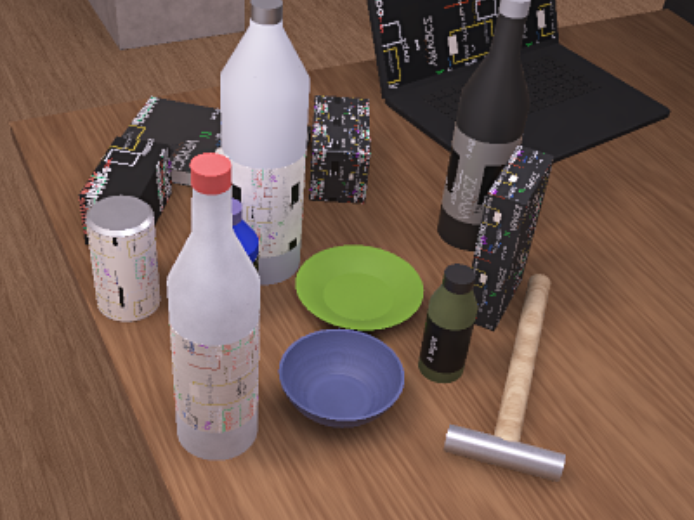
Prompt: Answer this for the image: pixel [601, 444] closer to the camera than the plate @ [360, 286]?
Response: yes

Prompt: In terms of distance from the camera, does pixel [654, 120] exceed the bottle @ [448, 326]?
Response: yes

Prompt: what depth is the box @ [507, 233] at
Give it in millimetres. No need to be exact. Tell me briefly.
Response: The box @ [507, 233] lies at roughly 951 millimetres from the camera.

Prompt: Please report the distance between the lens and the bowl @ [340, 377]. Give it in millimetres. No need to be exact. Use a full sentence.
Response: The bowl @ [340, 377] has a depth from the camera of 957 millimetres.

